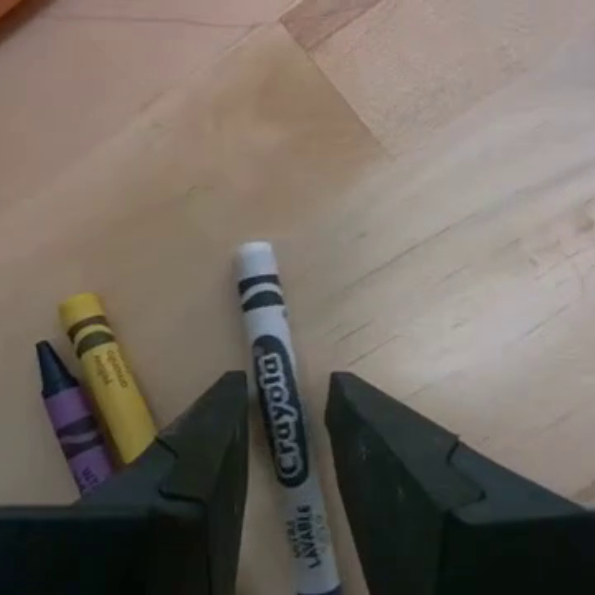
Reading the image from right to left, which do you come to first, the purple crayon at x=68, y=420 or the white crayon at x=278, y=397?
the white crayon
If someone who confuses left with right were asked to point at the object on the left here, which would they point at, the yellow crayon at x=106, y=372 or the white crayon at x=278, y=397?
the white crayon
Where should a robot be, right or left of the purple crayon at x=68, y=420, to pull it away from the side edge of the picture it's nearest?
right
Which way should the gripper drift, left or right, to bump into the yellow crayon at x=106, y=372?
left
